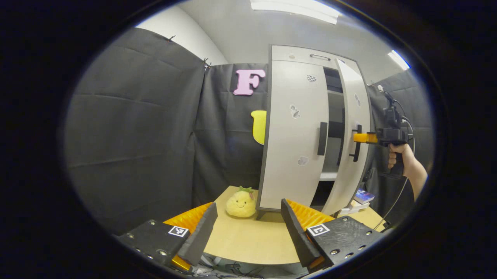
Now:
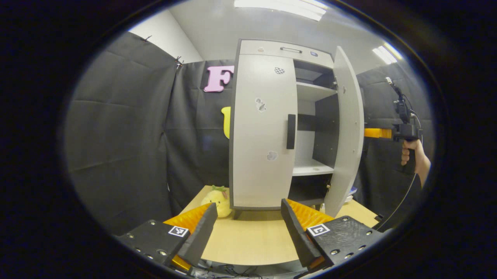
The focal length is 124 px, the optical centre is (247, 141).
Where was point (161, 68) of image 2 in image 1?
[189, 68]
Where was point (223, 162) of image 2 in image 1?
[251, 164]
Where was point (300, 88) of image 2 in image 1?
[331, 96]
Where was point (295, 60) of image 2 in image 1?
[325, 68]
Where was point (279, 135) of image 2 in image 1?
[311, 142]
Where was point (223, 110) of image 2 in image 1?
[252, 113]
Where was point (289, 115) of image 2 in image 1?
[322, 123]
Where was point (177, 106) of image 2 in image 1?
[207, 107]
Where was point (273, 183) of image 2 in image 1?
[301, 187]
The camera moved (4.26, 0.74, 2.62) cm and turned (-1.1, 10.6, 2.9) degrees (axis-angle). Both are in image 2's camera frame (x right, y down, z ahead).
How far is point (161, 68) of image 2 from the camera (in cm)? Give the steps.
Match in image 1: (189, 68)
Lens distortion: too large to triangulate
Depth ≈ 67.8 cm
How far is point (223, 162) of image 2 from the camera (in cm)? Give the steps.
Match in image 1: (251, 164)
Lens distortion: small
With the camera's turn undone = (251, 164) rotated by (1.1, -10.6, -2.9) degrees = (229, 162)
Parallax in x = 229 − 223 = 6 px, too small to triangulate
Depth ≈ 94.3 cm
